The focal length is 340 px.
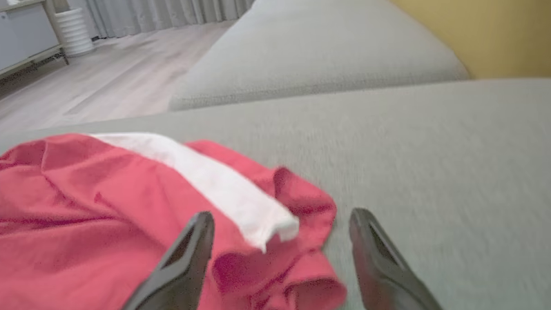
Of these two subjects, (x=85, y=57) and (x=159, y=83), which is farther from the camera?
(x=85, y=57)

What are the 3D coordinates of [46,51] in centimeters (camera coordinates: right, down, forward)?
(-173.6, -78.3, 265.1)

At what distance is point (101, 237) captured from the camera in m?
0.209

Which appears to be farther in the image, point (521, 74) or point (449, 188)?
point (521, 74)

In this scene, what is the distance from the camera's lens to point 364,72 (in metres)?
0.589

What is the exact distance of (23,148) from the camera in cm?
28.5

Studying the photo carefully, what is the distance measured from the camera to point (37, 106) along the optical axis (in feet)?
6.480

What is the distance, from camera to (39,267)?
0.662ft

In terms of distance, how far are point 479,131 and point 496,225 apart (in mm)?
122

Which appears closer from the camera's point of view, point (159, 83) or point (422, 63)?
point (422, 63)

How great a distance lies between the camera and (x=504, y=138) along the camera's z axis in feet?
0.918

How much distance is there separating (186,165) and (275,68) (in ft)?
1.449

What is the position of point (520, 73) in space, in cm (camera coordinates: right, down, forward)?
(37.5, -12.5, 52.8)

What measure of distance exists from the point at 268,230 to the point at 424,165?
0.151m

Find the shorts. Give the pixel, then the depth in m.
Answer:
(42,250), 0.207 m

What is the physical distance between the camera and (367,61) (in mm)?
609

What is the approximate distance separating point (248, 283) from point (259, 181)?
0.072 meters

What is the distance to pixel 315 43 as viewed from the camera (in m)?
0.695
